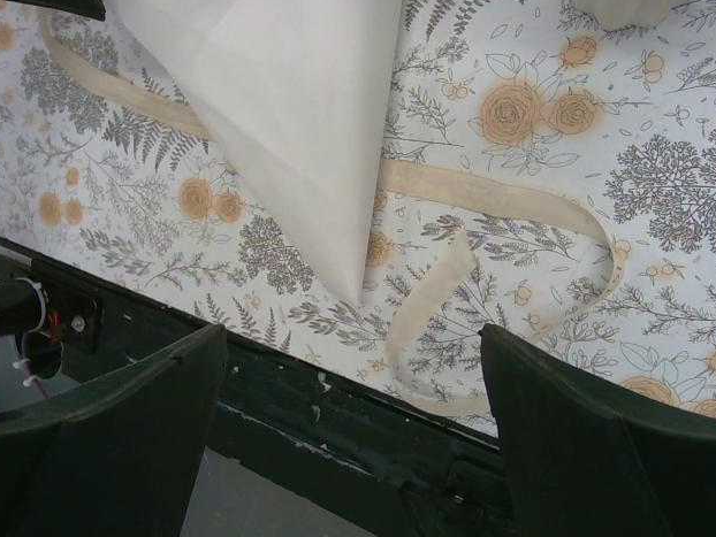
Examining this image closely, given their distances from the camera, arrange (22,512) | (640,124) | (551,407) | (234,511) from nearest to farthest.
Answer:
(22,512)
(551,407)
(640,124)
(234,511)

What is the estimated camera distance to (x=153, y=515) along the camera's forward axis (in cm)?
9.5

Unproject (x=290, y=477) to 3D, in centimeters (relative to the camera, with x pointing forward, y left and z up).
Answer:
(42.3, 6.4, -19.9)

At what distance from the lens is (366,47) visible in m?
0.316

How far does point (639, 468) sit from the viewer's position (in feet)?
0.210

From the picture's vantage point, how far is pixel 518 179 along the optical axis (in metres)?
0.320

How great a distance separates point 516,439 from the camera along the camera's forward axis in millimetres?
113

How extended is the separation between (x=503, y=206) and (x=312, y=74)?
6.47 inches

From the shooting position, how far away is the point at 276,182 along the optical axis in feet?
1.129

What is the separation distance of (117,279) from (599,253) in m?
0.460

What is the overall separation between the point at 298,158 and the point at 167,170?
18.1 centimetres

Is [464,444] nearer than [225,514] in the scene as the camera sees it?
Yes

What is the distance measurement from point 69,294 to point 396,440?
0.403 m

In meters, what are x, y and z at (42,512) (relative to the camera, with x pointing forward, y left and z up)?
(0.063, 0.045, -0.035)

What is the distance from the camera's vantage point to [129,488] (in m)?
0.085

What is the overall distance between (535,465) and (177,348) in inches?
3.56

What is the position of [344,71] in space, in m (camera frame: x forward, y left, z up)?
(0.315, 0.009, 0.137)

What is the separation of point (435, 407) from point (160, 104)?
379 mm

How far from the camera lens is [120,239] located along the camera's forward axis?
0.477 meters

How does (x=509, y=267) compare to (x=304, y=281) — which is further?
(x=304, y=281)

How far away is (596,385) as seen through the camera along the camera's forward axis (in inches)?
3.63

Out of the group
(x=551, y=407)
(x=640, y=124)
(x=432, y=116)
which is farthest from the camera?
(x=432, y=116)

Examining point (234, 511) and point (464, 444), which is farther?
point (234, 511)
